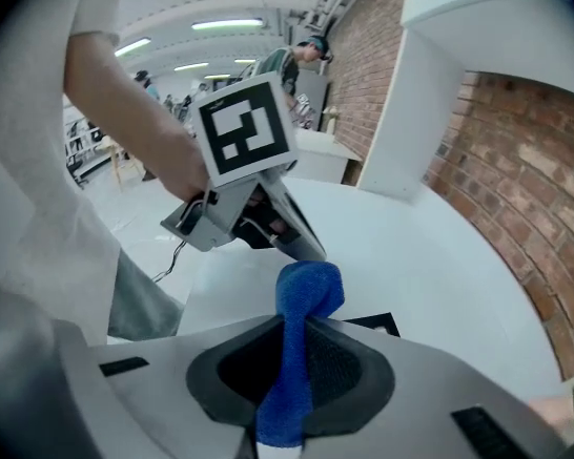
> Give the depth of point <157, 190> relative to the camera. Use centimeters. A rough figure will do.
177
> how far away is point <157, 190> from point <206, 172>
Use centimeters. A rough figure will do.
238
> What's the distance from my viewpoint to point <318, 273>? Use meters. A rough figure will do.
0.12
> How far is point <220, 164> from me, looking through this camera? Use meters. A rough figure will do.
0.10
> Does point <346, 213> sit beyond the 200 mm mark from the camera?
Yep
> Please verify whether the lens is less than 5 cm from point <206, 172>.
Nope
